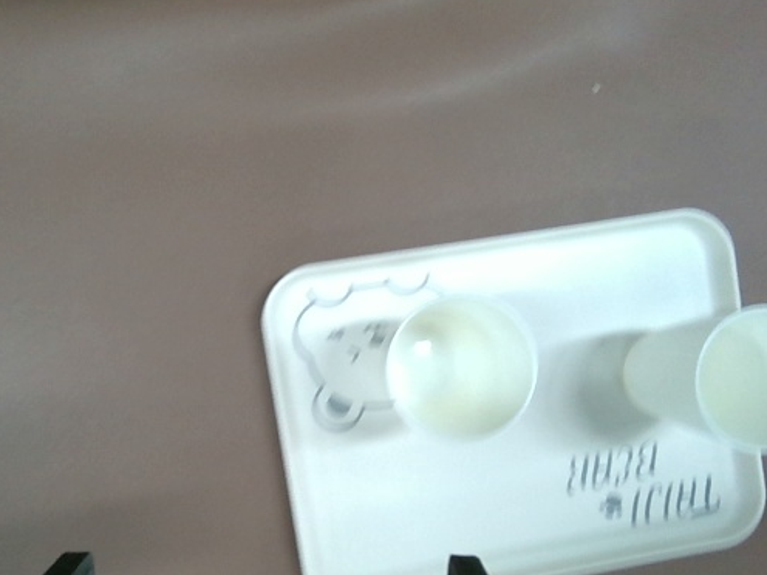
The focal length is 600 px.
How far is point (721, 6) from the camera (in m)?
0.39
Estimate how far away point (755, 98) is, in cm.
39.7
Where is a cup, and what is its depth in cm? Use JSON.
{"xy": [463, 354], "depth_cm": 38.4}
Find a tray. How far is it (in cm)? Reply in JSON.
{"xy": [589, 486], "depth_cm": 39.2}
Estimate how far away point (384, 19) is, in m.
0.38
